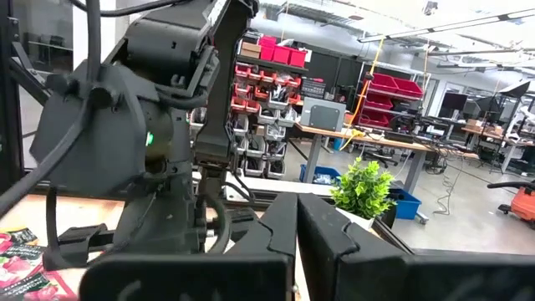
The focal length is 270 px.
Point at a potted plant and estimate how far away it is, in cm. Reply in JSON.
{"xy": [359, 192], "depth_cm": 47.0}
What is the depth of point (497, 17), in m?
3.968
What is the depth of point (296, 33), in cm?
441.4
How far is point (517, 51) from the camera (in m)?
4.264
